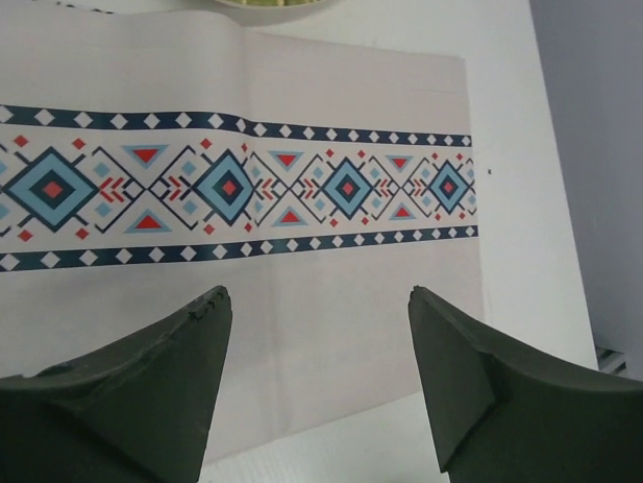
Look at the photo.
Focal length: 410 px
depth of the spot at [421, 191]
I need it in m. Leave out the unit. 0.333
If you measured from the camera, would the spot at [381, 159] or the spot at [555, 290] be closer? spot at [381, 159]
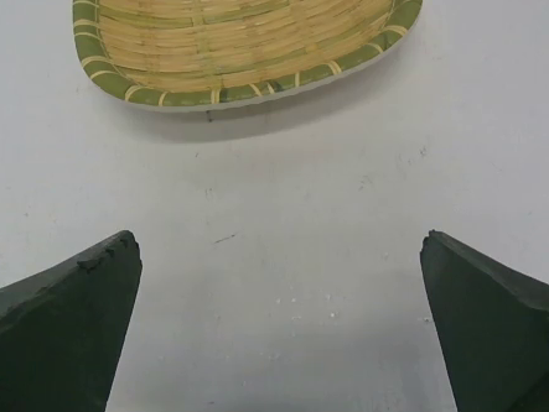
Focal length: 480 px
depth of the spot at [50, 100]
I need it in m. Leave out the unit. 0.255
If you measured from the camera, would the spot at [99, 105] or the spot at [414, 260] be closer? spot at [414, 260]
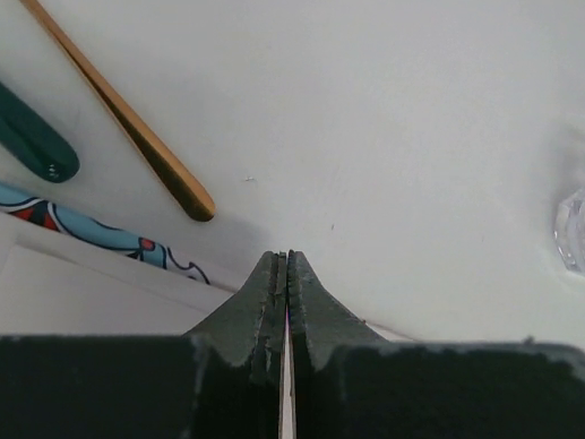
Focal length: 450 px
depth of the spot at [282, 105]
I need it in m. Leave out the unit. 0.184
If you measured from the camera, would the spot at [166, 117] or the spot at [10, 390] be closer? spot at [10, 390]
